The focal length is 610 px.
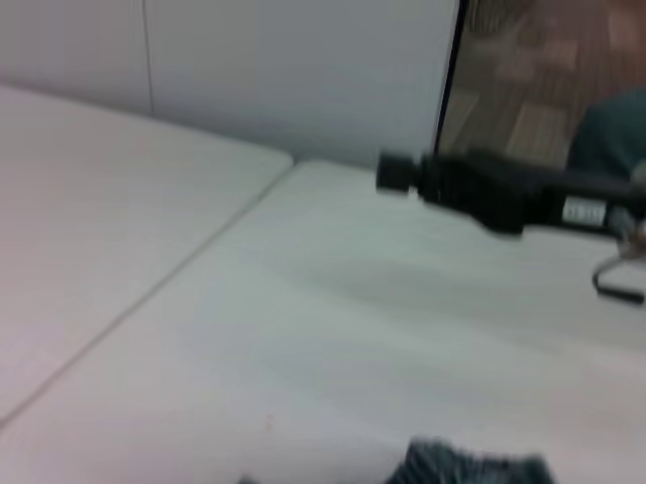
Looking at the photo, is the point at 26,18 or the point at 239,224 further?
the point at 26,18

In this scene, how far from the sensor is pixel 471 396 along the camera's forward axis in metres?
0.420

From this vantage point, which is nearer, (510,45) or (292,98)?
(292,98)

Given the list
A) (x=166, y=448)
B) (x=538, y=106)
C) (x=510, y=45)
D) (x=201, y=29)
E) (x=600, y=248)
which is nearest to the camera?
(x=166, y=448)

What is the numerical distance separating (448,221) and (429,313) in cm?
15.6

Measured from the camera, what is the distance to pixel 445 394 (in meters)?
0.420

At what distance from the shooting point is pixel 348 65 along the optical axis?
737 mm

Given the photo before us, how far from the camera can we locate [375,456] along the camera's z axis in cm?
37.4

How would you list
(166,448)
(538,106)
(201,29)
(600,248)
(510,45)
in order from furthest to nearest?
1. (510,45)
2. (538,106)
3. (201,29)
4. (600,248)
5. (166,448)

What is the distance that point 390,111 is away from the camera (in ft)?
2.452

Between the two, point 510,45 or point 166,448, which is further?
point 510,45

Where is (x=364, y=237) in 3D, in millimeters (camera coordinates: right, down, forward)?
(47, -8, 589)

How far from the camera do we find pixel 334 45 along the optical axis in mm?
731

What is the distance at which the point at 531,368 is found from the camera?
0.445m

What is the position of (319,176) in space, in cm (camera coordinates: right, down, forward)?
(0.5, -7.8, 69.7)

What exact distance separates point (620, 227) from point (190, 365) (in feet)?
0.957

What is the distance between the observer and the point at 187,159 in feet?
2.349

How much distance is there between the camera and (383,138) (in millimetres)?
766

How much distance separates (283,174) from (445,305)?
0.272 m

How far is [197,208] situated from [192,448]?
11.81 inches

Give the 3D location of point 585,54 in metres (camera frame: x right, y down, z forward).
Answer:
(1.439, -1.017, 3.306)

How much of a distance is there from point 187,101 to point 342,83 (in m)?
0.222

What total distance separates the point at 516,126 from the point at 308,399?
2489mm
